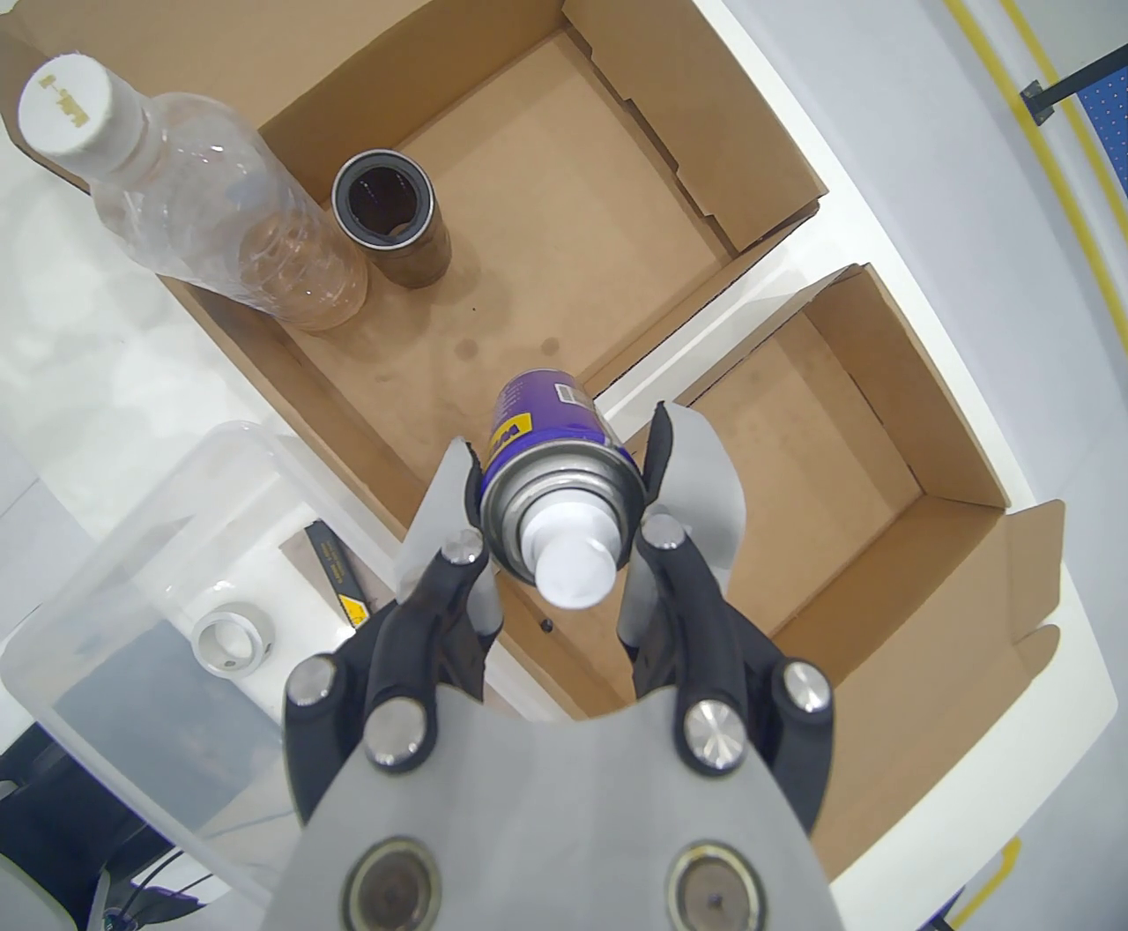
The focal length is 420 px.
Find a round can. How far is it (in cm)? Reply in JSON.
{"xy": [550, 441], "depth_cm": 9.8}
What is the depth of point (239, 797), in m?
0.236
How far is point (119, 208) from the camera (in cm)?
12.4
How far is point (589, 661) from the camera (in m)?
0.316
